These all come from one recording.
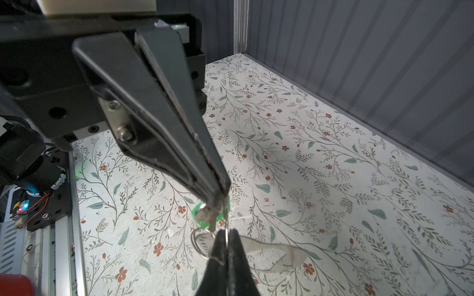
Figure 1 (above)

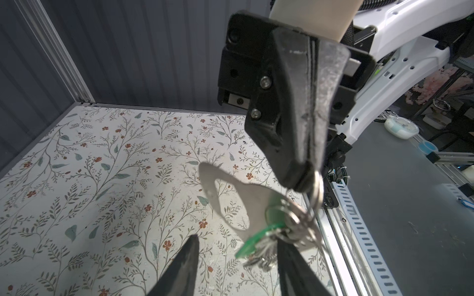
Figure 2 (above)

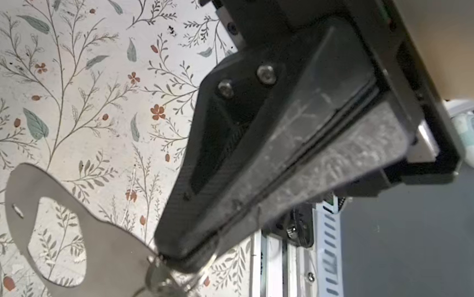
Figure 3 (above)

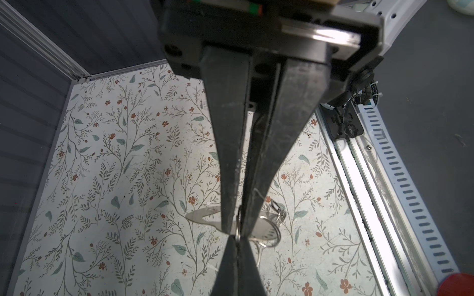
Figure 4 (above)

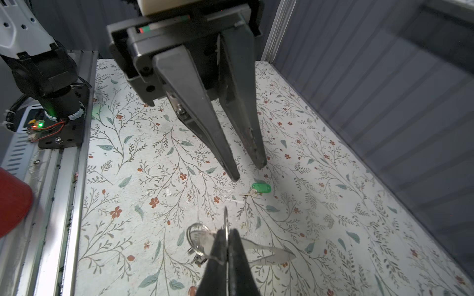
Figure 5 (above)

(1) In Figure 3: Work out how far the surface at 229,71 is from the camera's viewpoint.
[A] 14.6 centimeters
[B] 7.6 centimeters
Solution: [A] 14.6 centimeters
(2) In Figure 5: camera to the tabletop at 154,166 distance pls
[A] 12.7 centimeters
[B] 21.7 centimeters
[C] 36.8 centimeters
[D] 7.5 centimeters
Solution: [C] 36.8 centimeters
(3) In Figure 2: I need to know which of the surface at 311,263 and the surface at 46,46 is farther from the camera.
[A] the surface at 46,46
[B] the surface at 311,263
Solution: [A] the surface at 46,46
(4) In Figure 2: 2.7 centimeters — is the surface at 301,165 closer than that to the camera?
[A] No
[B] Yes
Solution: [A] No
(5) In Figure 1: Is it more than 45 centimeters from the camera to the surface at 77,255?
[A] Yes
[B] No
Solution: [B] No
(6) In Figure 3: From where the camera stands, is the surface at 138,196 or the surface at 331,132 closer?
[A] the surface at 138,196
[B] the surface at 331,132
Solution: [B] the surface at 331,132
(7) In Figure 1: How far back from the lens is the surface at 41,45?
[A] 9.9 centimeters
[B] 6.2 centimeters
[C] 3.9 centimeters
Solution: [B] 6.2 centimeters
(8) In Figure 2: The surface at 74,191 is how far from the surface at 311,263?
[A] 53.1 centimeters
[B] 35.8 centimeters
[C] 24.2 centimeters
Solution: [A] 53.1 centimeters
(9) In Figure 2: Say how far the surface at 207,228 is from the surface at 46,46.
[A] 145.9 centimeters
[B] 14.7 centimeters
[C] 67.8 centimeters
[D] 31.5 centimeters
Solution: [C] 67.8 centimeters
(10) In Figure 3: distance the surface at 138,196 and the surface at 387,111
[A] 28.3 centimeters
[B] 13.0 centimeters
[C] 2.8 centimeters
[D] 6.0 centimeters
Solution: [A] 28.3 centimeters
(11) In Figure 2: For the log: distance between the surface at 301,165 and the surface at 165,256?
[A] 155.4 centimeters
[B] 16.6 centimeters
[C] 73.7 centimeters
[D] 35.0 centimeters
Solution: [D] 35.0 centimeters
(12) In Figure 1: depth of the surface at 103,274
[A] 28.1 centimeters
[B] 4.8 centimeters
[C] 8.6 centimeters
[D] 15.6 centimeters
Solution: [A] 28.1 centimeters
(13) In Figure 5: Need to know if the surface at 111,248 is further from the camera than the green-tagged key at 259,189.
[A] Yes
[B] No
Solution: [B] No
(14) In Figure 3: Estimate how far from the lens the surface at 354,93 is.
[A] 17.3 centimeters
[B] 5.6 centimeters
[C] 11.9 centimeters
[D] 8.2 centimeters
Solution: [C] 11.9 centimeters
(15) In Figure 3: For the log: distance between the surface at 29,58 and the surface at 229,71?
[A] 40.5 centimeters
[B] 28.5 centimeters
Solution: [B] 28.5 centimeters
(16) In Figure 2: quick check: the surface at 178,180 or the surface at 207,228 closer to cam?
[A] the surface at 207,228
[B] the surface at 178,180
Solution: [A] the surface at 207,228
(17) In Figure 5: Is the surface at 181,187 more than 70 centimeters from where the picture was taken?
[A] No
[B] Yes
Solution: [A] No
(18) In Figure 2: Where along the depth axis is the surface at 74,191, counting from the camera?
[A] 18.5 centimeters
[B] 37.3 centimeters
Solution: [B] 37.3 centimeters
